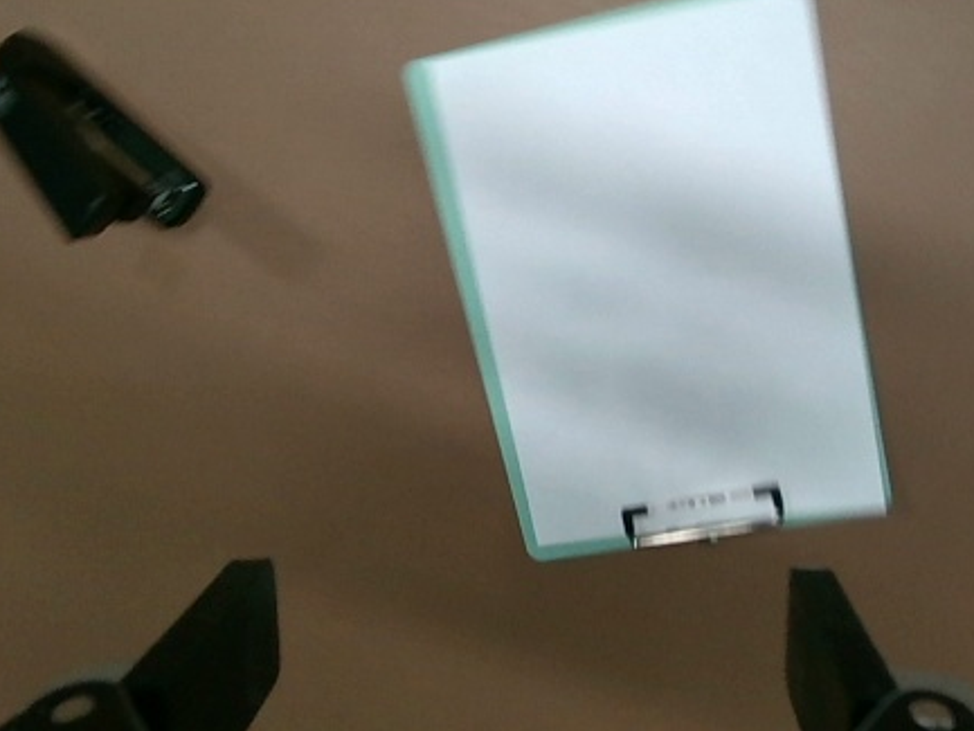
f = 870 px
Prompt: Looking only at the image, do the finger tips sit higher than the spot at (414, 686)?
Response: Yep.

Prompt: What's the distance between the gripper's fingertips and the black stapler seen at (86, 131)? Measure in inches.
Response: approx 17.3 inches

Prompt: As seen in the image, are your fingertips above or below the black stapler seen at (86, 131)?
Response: In the image, the fingertips are below the black stapler seen at (86, 131).

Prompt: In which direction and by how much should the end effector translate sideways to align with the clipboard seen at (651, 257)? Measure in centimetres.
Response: I'd say 4.5 centimetres right.

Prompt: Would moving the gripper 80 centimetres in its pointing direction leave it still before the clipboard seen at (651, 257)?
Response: nope

